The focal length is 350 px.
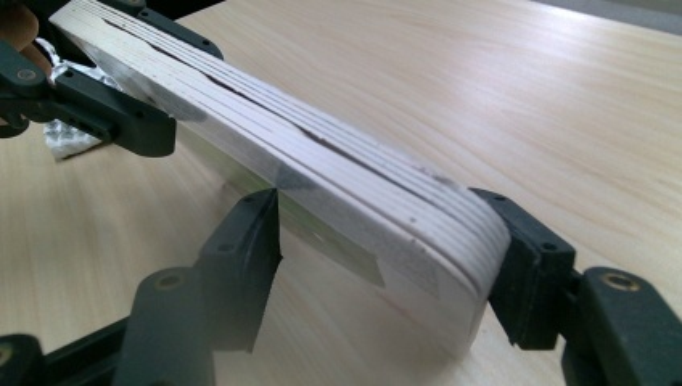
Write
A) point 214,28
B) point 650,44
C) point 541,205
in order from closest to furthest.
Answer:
point 541,205 < point 650,44 < point 214,28

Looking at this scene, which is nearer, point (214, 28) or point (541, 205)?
point (541, 205)

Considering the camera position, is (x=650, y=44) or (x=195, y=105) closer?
(x=195, y=105)

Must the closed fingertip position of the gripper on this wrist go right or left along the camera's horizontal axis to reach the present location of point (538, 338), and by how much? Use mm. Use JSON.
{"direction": "right", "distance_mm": 35}

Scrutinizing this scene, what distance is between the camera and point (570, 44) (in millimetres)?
301

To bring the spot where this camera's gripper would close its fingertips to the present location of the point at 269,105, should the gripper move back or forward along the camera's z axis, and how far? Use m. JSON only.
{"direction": "back", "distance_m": 0.028}

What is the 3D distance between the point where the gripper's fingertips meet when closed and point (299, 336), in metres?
0.084

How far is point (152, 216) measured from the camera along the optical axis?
228 millimetres

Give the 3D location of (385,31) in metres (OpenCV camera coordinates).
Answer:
(0.047, -0.167, 0.357)

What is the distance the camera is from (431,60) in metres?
0.311

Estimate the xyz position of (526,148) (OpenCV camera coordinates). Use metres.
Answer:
(0.122, -0.029, 0.226)

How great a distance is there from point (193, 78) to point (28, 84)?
54mm

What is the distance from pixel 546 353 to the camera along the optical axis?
0.147 m

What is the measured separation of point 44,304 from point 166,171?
0.107 m

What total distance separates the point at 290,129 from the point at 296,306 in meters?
0.120

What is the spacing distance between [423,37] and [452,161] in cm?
17.3

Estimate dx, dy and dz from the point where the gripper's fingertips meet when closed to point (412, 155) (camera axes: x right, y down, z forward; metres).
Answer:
(0.040, -0.034, 0.123)

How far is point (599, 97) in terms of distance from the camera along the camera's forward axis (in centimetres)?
25.1

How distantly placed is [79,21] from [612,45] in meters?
0.367

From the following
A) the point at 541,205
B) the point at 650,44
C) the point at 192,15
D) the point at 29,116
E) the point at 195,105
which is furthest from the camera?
the point at 192,15

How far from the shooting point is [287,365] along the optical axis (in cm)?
15.6

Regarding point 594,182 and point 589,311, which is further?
point 594,182

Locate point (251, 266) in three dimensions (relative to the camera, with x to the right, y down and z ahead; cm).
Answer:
(-1.9, 1.5, 7.4)

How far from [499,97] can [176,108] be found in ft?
0.789

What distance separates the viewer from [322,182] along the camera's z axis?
7.1 cm

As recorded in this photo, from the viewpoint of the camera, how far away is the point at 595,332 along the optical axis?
0.061 m

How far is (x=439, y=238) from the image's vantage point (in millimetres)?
61
